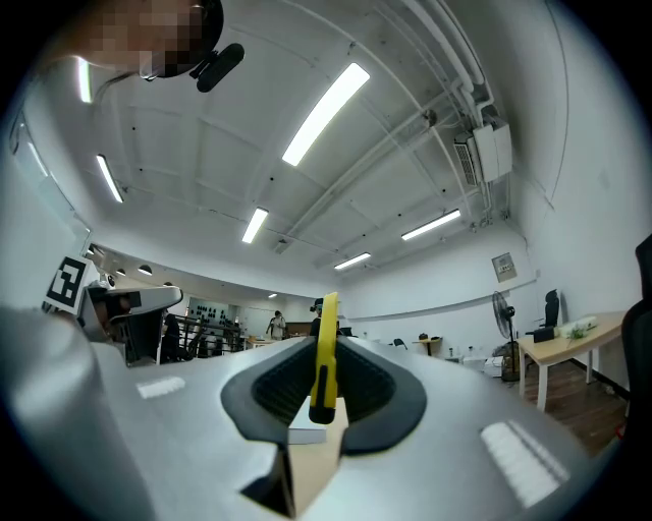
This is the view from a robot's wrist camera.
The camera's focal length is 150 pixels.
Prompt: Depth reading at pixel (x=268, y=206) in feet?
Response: It's about 10.8 feet away.

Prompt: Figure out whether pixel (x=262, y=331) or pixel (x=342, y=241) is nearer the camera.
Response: Closer: pixel (x=342, y=241)

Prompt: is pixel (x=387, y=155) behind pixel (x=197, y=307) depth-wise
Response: nope

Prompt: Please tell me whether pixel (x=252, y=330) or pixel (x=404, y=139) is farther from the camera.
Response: Pixel (x=252, y=330), by depth.

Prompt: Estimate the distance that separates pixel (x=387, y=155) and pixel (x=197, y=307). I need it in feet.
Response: roughly 29.1 feet

